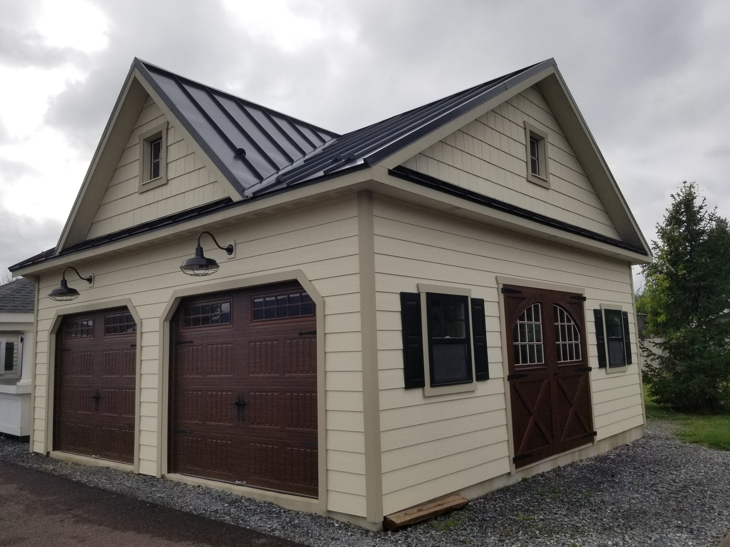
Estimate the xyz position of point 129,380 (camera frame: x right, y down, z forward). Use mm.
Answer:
(-3438, 1565, 8061)

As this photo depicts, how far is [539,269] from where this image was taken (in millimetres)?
8052

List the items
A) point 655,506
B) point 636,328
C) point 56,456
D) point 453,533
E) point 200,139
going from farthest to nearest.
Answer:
point 636,328 → point 56,456 → point 200,139 → point 655,506 → point 453,533

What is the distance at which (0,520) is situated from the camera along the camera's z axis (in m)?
5.72

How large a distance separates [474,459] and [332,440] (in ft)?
5.96

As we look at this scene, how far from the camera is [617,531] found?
205 inches

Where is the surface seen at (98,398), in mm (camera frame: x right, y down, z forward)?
(-4130, 1947, 8574)

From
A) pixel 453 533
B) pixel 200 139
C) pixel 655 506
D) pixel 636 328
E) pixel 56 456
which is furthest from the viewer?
pixel 636 328

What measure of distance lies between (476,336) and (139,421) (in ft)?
15.5

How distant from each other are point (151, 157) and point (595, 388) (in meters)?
7.92

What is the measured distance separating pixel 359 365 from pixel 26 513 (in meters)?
4.06

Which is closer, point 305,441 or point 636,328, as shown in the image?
point 305,441

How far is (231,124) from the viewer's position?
8.28m

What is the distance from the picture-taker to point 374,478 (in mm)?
5027

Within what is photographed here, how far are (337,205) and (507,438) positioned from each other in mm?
3598

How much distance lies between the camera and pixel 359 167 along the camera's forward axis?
5038 millimetres

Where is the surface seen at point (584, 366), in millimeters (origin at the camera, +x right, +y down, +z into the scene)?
(3418, 1450, 8700)

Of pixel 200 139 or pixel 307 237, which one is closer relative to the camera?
pixel 307 237

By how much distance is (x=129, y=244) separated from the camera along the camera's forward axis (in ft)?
25.0

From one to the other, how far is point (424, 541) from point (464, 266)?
307 centimetres

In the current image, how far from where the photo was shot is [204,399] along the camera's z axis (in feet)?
22.9

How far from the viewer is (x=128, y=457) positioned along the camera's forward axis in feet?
26.0

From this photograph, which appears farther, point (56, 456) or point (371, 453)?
point (56, 456)
